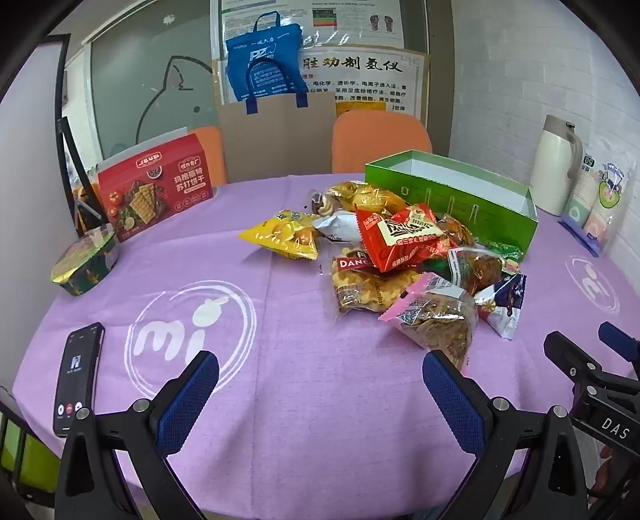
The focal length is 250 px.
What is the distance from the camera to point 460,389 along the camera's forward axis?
0.072 meters

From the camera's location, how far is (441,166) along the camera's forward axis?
17.67 inches

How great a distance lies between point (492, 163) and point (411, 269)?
2.845 feet

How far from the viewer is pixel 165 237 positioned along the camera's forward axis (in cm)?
35.4

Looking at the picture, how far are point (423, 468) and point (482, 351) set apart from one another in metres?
0.115

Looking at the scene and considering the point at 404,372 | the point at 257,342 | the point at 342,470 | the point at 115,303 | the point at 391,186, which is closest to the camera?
the point at 342,470

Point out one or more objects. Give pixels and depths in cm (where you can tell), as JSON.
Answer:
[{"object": "foil-lidded bowl", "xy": [85, 259]}, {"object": "red packet", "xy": [395, 236], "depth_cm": 19.9}, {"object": "phone", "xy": [78, 376]}, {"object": "red cracker box", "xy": [156, 184], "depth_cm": 37.1}, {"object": "open green box", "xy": [451, 192], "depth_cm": 29.1}]

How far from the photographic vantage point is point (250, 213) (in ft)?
1.279

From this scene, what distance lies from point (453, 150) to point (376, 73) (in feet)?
1.704

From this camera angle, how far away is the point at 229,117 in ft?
2.261

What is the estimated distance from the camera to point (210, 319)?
223mm

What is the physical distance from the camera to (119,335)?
0.202 meters

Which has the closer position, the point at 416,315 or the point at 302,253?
the point at 416,315

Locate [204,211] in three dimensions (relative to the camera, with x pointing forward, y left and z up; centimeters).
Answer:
(41.5, 22.0, 13.0)

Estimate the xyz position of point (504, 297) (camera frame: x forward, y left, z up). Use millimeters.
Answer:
(175, -163, -14)

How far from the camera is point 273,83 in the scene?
2.340 ft

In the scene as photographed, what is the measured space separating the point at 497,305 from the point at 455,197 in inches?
7.12

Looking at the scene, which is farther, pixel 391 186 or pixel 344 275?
pixel 391 186
